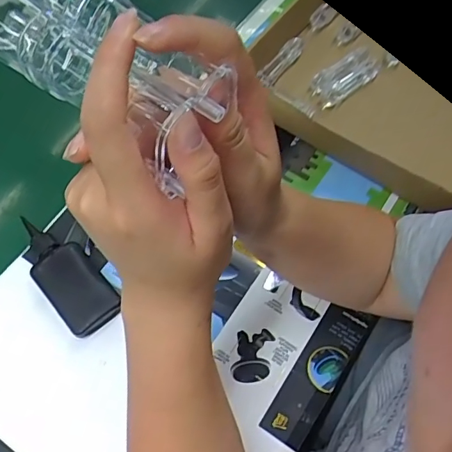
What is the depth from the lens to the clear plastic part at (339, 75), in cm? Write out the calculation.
Edge pixels: (312, 96), (369, 54)
Physical size parallel to the image plane ≈ 8.5 cm
Size in pixels = √((369 − 312)² + (96 − 54)²) = 71 px
Focal length ≈ 480 px
Distance from the camera = focal length × physical size / size in pixels = 480 × 8.5 / 71 = 57.5 cm
